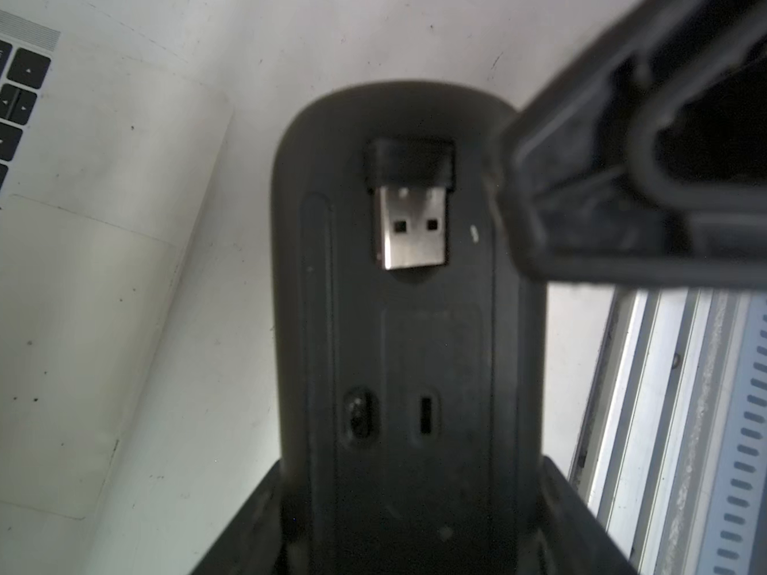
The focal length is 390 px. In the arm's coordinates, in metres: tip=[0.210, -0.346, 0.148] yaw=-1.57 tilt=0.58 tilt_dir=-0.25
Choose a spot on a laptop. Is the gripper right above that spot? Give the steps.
Laptop: at (48, 146)
Spot straight below the gripper: (420, 474)
Error right in the image ≈ -0.174 m
Error up in the image ≈ 0.113 m
Image right, in the arm's axes = (cos(yaw), sin(yaw)) = (cos(-1.57), sin(-1.57)) = (0.001, -1.000)
Image up, in the arm's axes = (-sin(yaw), cos(yaw)) = (1.000, 0.001)
Move = error right × image right + error up × image up = -0.174 × (0.001, -1.000) + 0.113 × (1.000, 0.001) = (0.113, 0.174) m
Goal = tip + move = (0.210, -0.346) + (0.113, 0.174) = (0.323, -0.172) m
Length of the move = √(0.113² + 0.174²) = 0.207 m
Lined up (within 0.02 m)? 0.207 ≥ 0.02, so no
